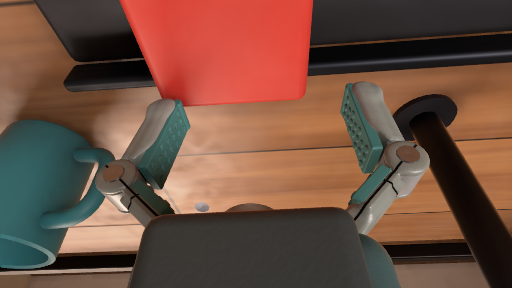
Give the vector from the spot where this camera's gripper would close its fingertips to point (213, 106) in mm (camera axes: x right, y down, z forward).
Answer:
(-31, -9, 77)

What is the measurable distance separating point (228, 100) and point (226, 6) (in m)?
0.038

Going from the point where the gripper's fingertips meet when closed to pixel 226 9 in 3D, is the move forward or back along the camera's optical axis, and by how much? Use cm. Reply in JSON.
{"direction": "back", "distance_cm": 3.3}

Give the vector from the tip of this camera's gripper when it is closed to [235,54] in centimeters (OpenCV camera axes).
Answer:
(-0.8, -1.4, -2.1)

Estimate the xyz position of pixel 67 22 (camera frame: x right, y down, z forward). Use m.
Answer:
(-0.093, -0.060, 0.137)

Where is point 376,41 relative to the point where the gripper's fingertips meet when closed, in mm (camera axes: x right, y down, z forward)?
(68, -41, 41)

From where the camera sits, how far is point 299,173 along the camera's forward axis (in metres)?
0.261

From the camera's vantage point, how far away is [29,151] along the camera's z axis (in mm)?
183

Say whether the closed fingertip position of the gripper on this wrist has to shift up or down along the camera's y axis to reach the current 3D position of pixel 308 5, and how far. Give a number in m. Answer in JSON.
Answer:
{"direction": "up", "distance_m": 0.025}

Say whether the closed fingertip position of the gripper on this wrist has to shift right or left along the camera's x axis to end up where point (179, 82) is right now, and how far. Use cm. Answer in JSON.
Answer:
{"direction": "left", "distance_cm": 3.0}

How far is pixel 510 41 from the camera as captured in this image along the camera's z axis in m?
0.139

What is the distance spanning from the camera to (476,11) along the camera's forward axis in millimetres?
135

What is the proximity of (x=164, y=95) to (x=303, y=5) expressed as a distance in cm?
6.2

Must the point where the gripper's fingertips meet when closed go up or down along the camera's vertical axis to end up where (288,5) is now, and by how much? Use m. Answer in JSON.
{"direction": "up", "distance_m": 0.024}

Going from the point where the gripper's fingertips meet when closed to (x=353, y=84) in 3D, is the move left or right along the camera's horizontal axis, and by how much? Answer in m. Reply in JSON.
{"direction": "right", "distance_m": 0.037}

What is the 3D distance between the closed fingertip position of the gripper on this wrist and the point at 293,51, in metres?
0.029

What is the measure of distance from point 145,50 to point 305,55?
0.183 ft

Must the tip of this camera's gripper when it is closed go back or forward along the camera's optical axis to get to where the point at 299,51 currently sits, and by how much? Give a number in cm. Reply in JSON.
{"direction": "back", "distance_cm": 2.2}

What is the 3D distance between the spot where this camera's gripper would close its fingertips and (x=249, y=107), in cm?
7.9

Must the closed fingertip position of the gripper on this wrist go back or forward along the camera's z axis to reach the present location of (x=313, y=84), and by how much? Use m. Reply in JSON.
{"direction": "forward", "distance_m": 0.063}
